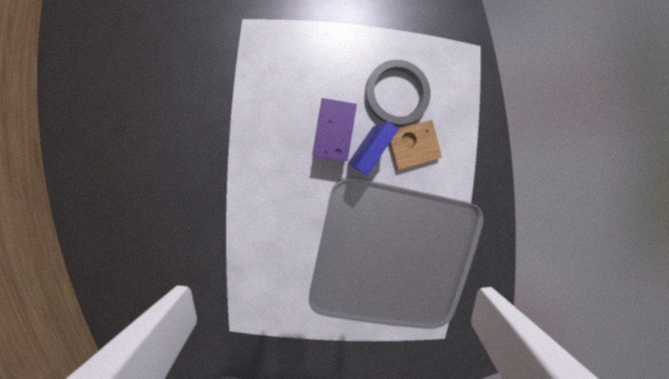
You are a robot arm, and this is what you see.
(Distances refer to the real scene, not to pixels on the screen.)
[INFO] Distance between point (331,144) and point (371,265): 0.211 m
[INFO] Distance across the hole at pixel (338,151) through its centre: 0.009 m
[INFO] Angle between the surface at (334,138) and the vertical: 90 deg
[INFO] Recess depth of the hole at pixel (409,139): 0.014 m
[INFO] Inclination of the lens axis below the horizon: 82 deg
